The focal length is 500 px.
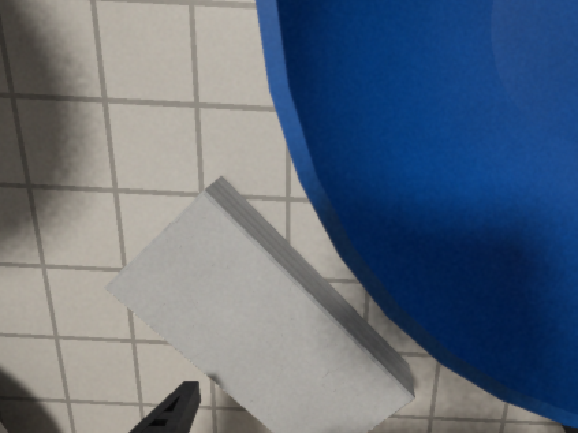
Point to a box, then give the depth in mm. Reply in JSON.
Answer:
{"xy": [264, 325], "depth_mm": 140}

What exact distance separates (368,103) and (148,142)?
69 mm

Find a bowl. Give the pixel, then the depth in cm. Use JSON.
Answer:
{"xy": [549, 157], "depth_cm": 13.2}

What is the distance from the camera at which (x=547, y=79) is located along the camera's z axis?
0.13 metres

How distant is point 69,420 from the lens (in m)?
0.18

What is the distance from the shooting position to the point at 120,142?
151 millimetres

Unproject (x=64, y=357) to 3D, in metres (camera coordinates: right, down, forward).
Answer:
(-0.075, 0.048, 0.174)

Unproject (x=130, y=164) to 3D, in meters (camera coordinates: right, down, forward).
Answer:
(-0.045, -0.015, 0.152)

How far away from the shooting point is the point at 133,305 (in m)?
0.14

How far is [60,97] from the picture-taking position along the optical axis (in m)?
0.15

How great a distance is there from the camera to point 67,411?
0.18 meters

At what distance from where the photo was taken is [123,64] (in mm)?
144

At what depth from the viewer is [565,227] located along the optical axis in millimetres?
128
